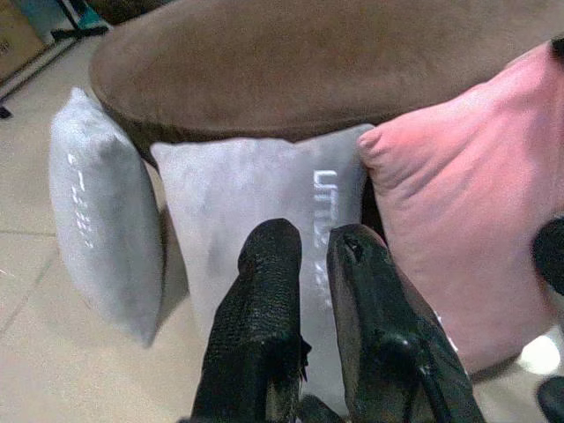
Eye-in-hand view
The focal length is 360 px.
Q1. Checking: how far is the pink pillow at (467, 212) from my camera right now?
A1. About 35.1 cm.

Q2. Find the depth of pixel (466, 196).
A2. It's about 34.5 cm away.

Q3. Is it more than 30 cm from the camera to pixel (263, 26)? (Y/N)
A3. Y

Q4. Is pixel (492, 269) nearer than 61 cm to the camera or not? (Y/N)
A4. Y

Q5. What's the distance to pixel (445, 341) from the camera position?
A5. Its depth is about 6.1 cm.

